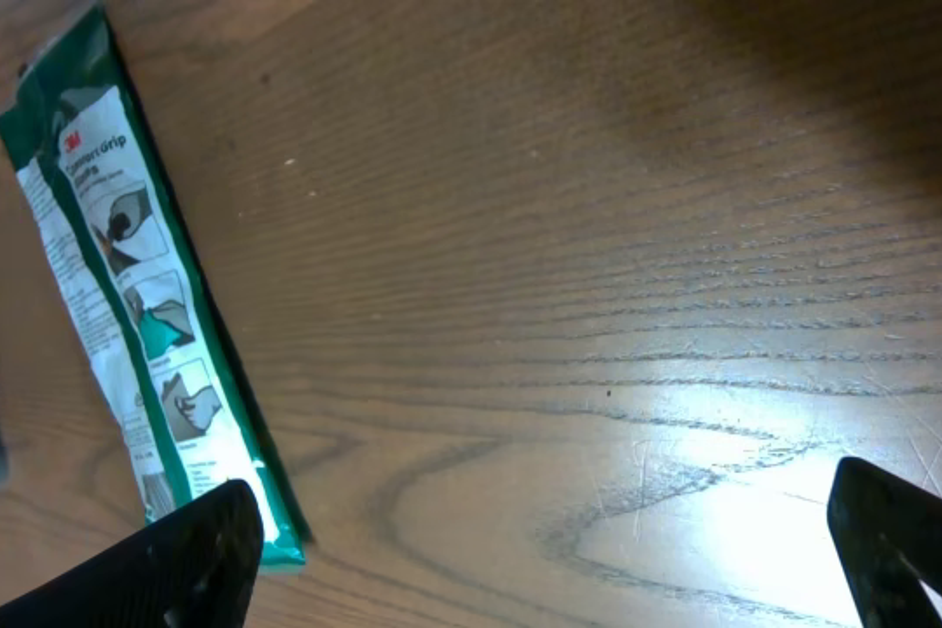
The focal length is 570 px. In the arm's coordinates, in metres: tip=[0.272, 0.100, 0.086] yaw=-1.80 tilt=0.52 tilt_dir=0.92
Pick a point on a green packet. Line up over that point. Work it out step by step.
Green packet: pixel (72, 129)
Going straight down, the gripper lands at: (677, 359)
Gap right in the image ≈ -0.321 m
Gap up in the image ≈ 0.082 m
Image right, in the arm's axes = (cos(yaw), sin(yaw)) = (cos(-1.80), sin(-1.80)) = (-0.227, -0.974)
Image up, in the arm's axes = (-sin(yaw), cos(yaw)) = (0.974, -0.227)
Move = gap right × image right + gap up × image up = -0.321 × (-0.227, -0.974) + 0.082 × (0.974, -0.227) = (0.153, 0.294) m
New position = tip + move = (0.272, 0.100) + (0.153, 0.294) = (0.425, 0.394) m
Length of the move = √(0.153² + 0.294²) = 0.331 m
Already lined up (within 0.02 m)? 0.331 ≥ 0.02, so no
